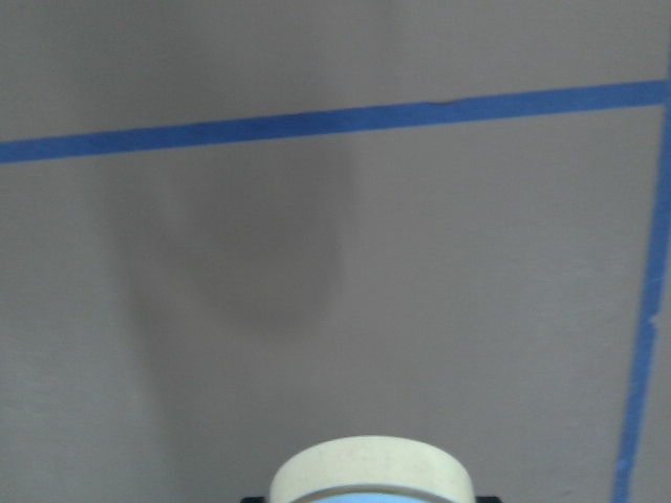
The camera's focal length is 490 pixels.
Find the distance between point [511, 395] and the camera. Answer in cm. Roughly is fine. 25
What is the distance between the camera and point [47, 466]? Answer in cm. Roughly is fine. 29
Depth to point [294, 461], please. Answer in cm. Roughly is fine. 14
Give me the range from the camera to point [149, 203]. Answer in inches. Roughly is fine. 9
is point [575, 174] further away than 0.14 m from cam yes
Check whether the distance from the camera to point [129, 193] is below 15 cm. no
